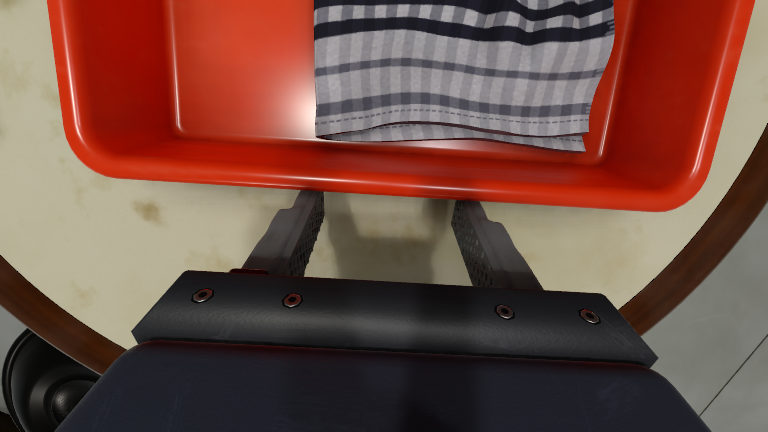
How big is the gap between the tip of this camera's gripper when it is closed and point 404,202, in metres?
0.03

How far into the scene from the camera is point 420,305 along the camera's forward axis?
7.1 centimetres

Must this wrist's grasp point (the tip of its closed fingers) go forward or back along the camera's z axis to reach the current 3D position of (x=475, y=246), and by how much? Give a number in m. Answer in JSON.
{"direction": "back", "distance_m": 0.038}

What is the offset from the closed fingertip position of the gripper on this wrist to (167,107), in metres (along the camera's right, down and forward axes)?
(-0.131, -0.058, 0.012)

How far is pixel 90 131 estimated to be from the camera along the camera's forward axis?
141 mm

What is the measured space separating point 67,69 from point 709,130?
0.976 feet

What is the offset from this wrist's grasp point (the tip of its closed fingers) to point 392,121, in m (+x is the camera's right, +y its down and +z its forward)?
(0.002, -0.049, 0.010)

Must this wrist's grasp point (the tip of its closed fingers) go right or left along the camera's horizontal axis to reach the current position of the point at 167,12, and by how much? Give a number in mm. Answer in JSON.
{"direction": "left", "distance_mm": 126}

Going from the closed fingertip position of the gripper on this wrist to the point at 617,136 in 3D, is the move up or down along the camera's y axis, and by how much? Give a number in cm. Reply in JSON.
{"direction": "up", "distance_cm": 4.2}

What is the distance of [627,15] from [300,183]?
21.1cm

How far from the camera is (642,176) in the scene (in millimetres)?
163

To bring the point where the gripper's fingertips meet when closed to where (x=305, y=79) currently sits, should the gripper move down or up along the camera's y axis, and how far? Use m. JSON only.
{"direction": "up", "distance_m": 0.075}

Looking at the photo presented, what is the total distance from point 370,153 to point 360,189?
0.04 meters

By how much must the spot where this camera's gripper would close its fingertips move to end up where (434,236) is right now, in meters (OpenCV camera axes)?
(0.031, 0.020, 0.036)

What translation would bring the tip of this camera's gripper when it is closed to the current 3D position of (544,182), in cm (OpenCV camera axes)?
(7.8, -1.1, -1.4)

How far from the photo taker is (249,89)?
0.584 feet

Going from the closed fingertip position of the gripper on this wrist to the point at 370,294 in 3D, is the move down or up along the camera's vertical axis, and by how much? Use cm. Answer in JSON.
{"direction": "down", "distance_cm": 2.6}

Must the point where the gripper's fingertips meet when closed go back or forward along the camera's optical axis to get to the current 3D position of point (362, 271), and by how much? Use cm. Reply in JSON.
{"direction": "forward", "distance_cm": 4.0}

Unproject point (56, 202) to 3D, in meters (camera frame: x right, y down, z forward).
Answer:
(-0.211, -0.009, 0.191)

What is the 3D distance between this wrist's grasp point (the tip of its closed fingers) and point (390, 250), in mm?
48
